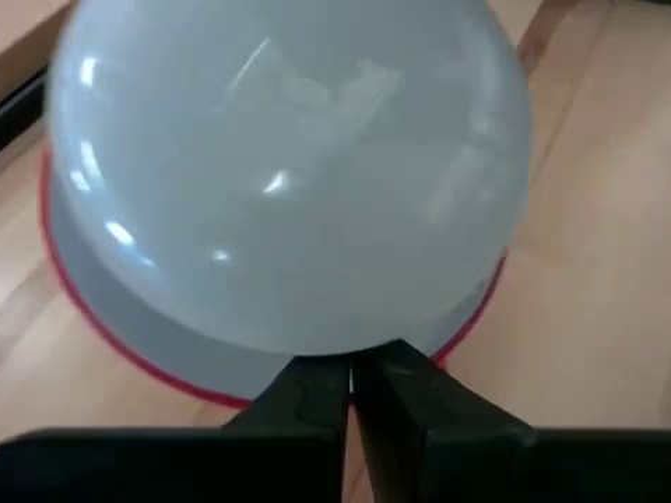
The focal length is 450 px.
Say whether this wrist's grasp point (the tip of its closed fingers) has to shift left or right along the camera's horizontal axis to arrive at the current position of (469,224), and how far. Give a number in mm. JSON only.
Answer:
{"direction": "right", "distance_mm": 22}

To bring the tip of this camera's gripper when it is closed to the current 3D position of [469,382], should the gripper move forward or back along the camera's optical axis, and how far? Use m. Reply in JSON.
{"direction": "forward", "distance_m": 0.103}

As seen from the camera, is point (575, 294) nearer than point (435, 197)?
No

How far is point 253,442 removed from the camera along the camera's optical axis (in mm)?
33

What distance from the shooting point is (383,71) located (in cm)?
8.9

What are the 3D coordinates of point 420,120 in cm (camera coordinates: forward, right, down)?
(8.8, 1.6, -2.5)

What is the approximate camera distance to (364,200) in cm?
8.4

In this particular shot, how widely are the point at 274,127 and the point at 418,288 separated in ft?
0.133

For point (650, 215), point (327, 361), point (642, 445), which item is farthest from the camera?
point (650, 215)

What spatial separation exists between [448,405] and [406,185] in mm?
40

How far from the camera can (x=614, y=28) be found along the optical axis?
342 millimetres

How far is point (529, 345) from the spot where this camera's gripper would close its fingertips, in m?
0.144

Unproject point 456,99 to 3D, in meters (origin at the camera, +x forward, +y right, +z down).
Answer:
(0.090, 0.023, -0.030)

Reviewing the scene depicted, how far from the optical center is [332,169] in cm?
8.4

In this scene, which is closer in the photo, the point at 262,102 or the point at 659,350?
the point at 262,102

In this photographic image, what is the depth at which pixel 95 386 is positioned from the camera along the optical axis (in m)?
0.217

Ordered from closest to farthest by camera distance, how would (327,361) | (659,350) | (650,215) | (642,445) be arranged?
(642,445), (327,361), (659,350), (650,215)

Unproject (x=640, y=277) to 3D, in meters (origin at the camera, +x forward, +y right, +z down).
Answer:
(0.237, 0.154, 0.013)

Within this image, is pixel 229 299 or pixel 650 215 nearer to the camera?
pixel 229 299

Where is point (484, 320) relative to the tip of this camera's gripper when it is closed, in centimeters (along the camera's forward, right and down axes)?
(11.8, 7.0, 1.4)

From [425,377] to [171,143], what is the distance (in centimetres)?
6.2

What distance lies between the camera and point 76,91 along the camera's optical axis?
0.290 feet

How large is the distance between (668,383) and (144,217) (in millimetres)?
233

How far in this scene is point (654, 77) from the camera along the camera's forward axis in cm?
31.2

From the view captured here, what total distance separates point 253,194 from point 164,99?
0.026m

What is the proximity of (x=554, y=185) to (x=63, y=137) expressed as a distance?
25.7cm

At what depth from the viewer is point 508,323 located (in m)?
0.226
